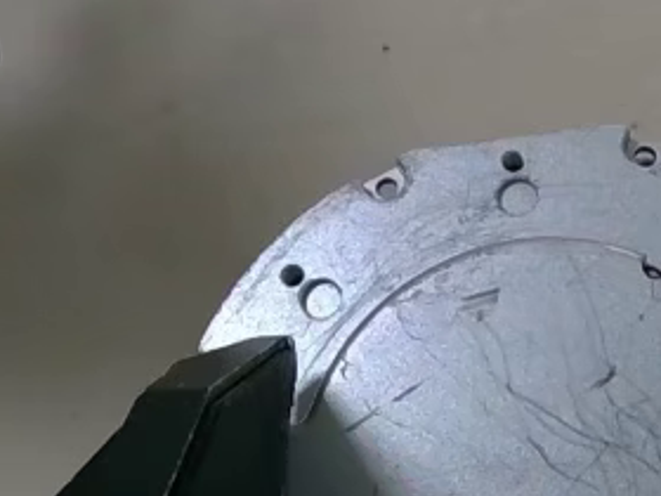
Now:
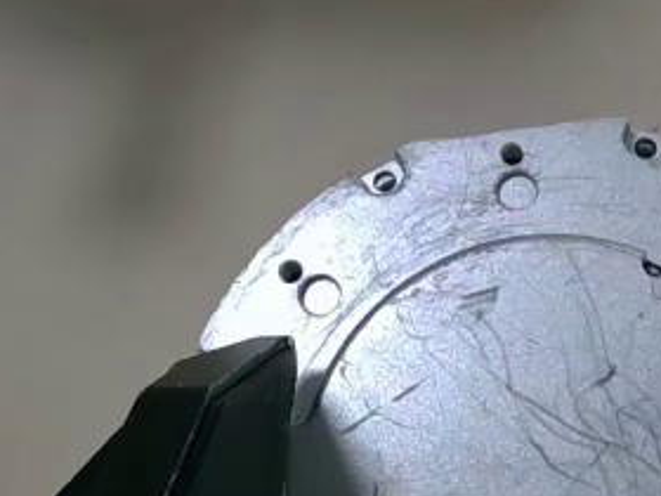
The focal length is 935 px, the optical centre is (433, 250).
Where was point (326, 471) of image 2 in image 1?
moved
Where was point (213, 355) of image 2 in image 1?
on the gripper
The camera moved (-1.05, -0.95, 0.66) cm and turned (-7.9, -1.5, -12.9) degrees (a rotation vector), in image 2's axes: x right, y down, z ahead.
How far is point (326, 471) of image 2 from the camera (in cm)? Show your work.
Match in image 1: it moved, so can't triangulate
Depth by eye ≈ 10.0 cm
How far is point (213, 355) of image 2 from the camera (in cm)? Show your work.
Match in image 1: it moves with the camera, so can't triangulate
Depth by eye ≈ 9.8 cm
